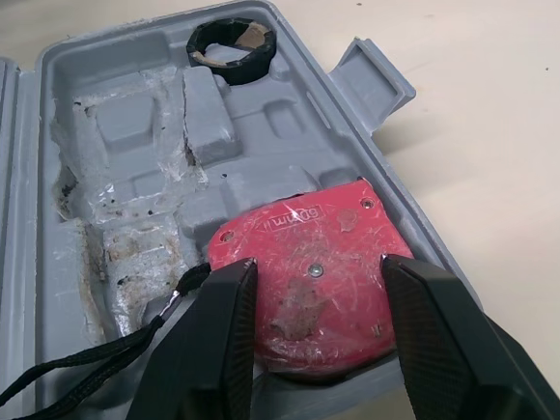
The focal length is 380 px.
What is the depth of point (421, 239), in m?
0.116
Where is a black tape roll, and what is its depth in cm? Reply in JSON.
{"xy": [238, 33], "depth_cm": 20.5}
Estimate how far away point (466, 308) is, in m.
0.068
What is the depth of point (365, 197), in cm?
12.4
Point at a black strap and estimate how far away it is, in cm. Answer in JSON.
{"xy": [121, 351], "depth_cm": 10.5}
